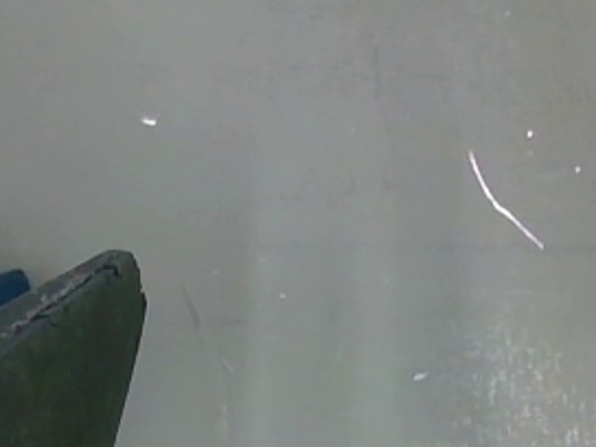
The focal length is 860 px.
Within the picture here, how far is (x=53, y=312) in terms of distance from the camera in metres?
0.118

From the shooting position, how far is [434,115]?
293mm

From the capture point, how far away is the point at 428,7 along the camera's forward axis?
0.983ft

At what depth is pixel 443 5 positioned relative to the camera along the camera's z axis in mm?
300

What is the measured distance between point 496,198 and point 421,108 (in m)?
0.040

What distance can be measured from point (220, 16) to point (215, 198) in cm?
6.3

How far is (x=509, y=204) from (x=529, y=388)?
62 mm

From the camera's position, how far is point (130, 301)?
0.149 metres

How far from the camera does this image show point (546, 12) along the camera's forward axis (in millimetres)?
305

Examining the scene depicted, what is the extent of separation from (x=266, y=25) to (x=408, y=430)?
0.466ft

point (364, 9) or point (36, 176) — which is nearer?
point (36, 176)

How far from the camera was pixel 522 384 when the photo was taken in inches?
11.05

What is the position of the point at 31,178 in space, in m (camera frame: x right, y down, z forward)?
(-0.082, -0.015, 0.275)

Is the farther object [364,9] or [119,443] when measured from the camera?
[364,9]

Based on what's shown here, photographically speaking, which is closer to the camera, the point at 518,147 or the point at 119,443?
the point at 119,443

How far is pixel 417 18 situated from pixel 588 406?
145 mm

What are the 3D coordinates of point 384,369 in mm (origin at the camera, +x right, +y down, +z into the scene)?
(28, 46, 277)

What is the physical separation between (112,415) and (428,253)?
0.531ft

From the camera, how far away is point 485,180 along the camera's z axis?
0.291m

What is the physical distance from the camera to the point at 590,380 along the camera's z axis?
0.930ft

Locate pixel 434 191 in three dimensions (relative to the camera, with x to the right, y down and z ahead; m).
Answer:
(0.047, -0.011, 0.288)
